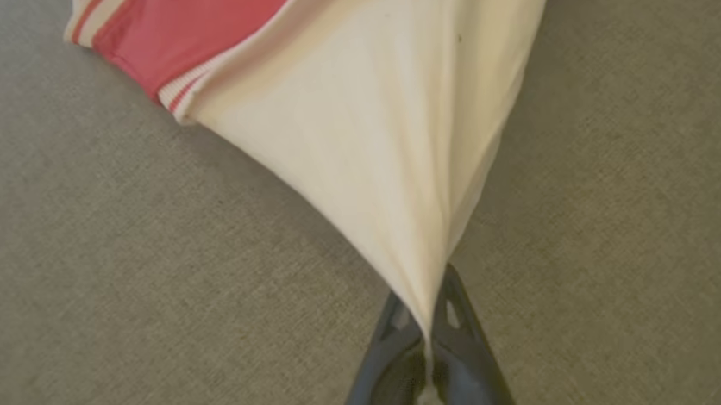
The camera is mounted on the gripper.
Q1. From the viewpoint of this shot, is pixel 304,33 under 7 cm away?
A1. No

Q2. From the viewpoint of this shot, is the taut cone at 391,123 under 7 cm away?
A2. No

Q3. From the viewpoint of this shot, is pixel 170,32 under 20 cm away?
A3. Yes

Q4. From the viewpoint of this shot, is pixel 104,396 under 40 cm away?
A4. Yes

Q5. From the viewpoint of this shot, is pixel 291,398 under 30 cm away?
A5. Yes

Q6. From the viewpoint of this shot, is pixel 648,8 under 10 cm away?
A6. No

